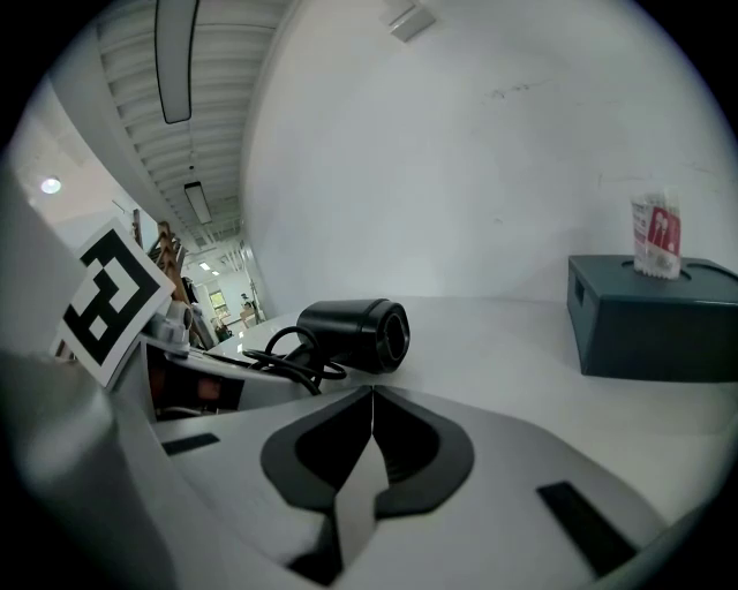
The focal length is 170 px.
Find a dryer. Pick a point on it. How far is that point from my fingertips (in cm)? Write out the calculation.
Where the fingertips would meet: at (360, 379), depth: about 10.7 cm
Dryer: at (352, 332), depth: about 14.8 cm
Ahead = object depth - fingertip depth = 14.8 - 10.7 = 4.1 cm
Right of the fingertips: about -0.9 cm
Down from the fingertips: about -2.3 cm
Total distance = sqrt(ahead^2 + right^2 + down^2) = sqrt(4.1^2 + (-0.9)^2 + (-2.3)^2) = 4.8 cm
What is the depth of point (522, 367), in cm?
12.3
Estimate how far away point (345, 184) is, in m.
0.42
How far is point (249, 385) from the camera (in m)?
0.08
